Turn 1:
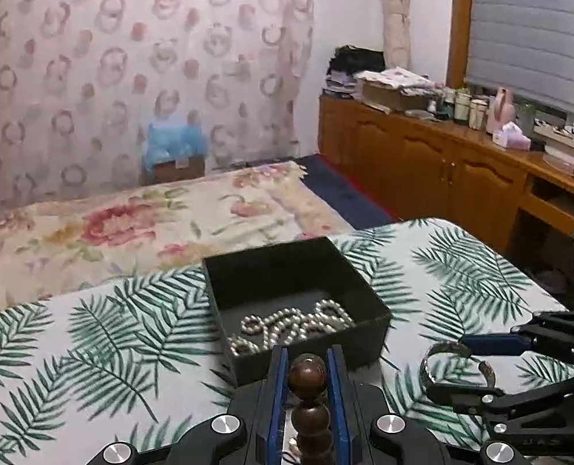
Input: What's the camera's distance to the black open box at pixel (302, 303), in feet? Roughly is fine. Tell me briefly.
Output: It's roughly 1 foot from the lens.
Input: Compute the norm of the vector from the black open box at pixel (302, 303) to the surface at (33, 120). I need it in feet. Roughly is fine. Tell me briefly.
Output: About 7 feet apart.
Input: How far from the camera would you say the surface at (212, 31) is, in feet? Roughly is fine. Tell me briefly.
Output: Somewhere near 6 feet.
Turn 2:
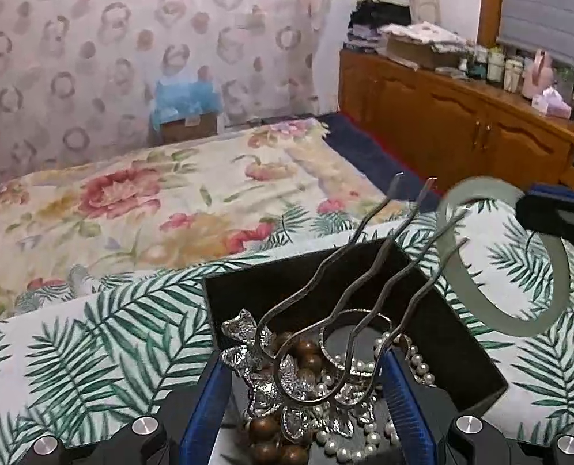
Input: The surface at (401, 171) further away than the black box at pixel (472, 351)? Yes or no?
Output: Yes.
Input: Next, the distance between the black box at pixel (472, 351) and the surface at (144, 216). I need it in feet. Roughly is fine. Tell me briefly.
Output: About 3 feet, straight-line.
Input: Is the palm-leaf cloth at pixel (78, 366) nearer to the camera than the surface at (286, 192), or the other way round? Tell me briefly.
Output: The palm-leaf cloth at pixel (78, 366), it seems.
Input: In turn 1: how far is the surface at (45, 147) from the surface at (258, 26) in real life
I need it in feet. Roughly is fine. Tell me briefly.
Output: Close to 5 feet.
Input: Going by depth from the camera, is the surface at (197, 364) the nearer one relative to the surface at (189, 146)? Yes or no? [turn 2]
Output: Yes.
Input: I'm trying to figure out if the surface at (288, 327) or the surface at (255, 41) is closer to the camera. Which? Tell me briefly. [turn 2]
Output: The nearer one is the surface at (288, 327).
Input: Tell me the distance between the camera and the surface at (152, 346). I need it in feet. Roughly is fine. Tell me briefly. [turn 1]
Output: 1 foot or so.
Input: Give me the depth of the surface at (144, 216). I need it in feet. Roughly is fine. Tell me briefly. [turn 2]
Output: Approximately 3 feet.
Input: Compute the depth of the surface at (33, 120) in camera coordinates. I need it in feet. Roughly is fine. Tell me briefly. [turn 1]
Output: I'd say 5 feet.
